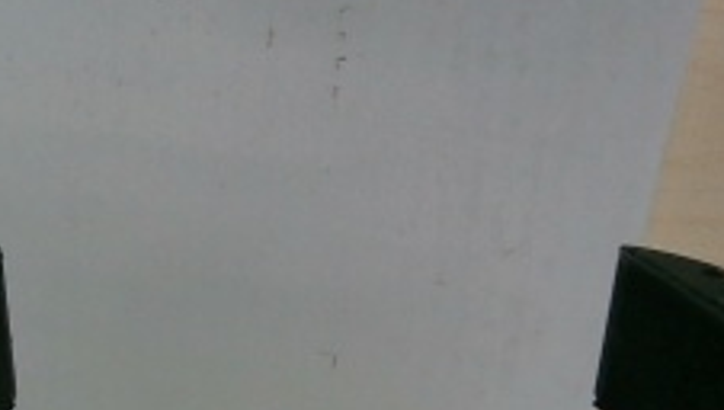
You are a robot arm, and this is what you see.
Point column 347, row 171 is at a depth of 27.0 cm.
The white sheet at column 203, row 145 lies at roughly 27.1 cm from the camera.
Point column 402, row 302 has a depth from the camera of 27.8 cm.
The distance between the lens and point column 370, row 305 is 27.9 cm.
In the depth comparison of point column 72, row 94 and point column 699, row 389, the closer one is point column 699, row 389.
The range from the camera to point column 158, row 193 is 27.4 cm.
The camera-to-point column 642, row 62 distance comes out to 26.0 cm.
